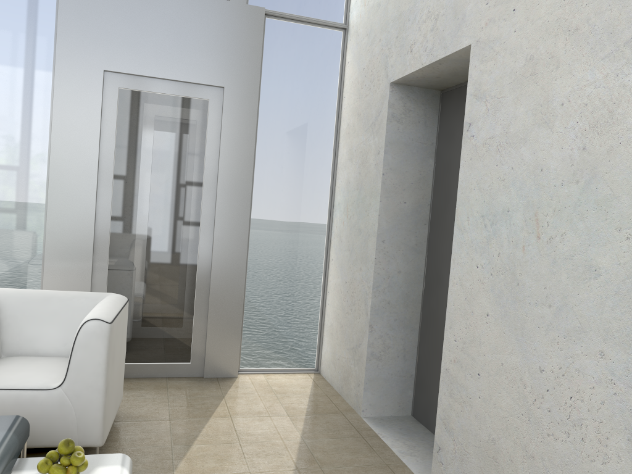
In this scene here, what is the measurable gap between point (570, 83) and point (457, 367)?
4.18 ft

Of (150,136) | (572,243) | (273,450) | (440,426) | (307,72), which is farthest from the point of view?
(307,72)

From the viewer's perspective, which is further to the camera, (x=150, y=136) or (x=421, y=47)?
(x=150, y=136)

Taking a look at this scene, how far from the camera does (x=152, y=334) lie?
3896 millimetres

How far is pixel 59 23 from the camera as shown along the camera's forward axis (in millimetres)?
3556

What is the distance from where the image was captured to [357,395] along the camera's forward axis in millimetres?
3550

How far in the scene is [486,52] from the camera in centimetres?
238

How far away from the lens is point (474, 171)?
95.1 inches

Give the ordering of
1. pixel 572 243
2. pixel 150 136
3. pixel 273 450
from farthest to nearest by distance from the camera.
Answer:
pixel 150 136
pixel 273 450
pixel 572 243

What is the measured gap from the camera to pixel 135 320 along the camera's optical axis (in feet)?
12.7

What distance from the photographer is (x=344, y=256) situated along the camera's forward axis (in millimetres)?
3963

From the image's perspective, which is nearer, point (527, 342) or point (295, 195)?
point (527, 342)

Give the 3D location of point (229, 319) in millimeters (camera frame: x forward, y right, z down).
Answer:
(4011, -631, 604)

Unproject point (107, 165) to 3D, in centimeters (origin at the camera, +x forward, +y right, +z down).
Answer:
(372, -141, -49)

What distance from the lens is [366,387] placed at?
11.4 ft

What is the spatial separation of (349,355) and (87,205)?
6.69 ft

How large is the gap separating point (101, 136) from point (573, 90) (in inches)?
117

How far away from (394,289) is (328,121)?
150cm

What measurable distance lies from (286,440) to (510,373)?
1.44 m

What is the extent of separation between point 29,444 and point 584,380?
7.75 ft

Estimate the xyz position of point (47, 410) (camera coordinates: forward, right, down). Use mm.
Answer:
(2524, -1240, 801)

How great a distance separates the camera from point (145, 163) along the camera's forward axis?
12.5 feet

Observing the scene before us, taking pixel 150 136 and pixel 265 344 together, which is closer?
pixel 150 136
